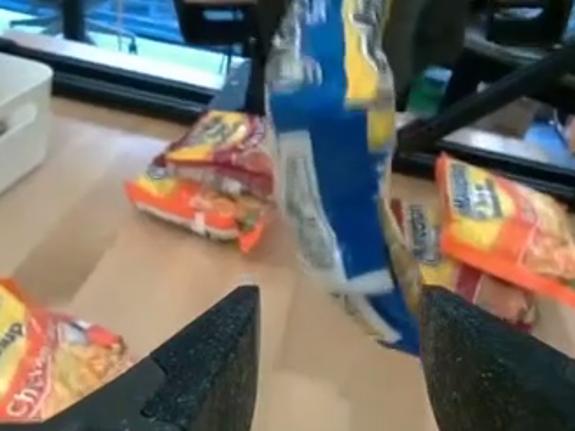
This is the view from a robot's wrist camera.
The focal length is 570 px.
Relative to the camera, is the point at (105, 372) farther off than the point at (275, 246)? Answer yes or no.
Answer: No.
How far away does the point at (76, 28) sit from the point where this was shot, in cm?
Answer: I'd estimate 211.0 cm.
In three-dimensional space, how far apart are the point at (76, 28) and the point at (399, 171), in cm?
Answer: About 188.5 cm, straight-line.
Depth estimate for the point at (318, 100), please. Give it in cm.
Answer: It's 13.4 cm away.
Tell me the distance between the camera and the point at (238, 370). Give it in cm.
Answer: It's about 8.2 cm away.
